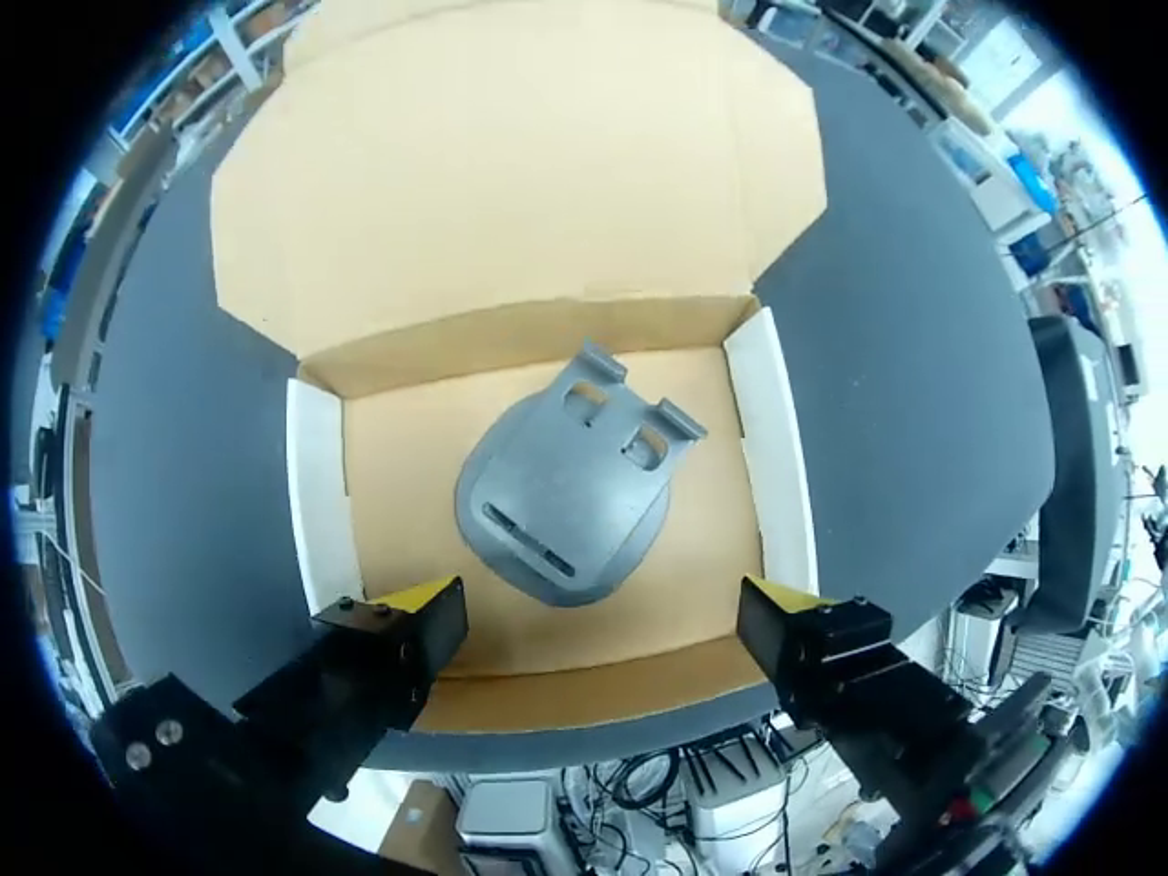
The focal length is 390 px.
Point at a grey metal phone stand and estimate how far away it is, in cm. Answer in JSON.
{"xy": [564, 484], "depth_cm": 14.9}
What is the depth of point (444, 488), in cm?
15.9
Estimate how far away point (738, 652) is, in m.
0.146
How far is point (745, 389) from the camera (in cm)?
16.4
